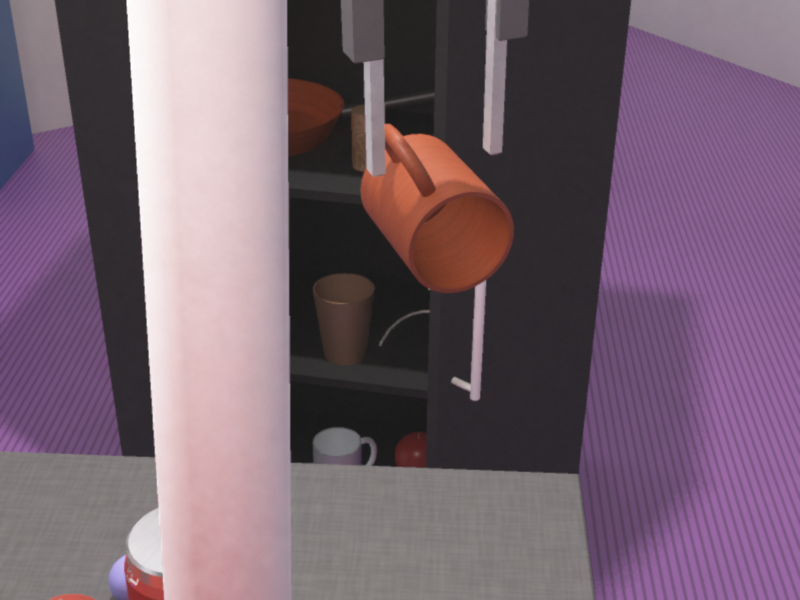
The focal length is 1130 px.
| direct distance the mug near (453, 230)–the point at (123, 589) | 37.1 cm. |
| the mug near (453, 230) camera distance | 75.8 cm. |
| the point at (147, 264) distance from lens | 31.2 cm. |
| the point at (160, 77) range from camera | 28.5 cm. |
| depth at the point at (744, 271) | 260.8 cm. |
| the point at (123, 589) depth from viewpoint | 85.0 cm. |
